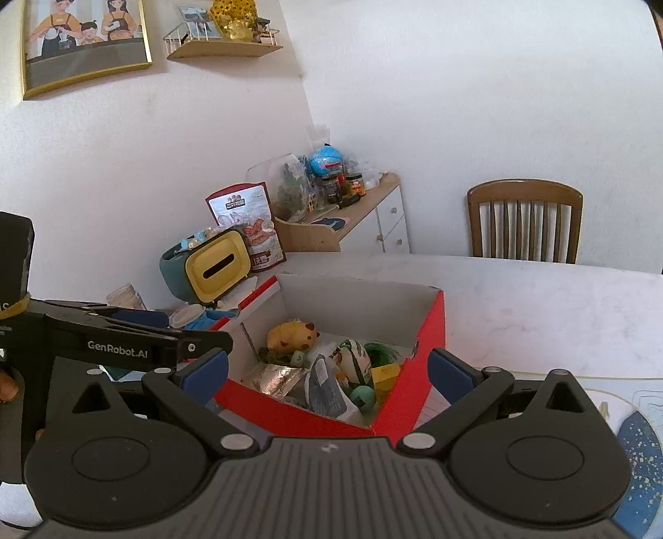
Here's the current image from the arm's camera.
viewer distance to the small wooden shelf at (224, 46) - 72.5 cm
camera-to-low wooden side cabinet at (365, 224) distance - 95.1 cm
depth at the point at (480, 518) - 3.3 cm
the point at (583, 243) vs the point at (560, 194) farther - the point at (583, 243)
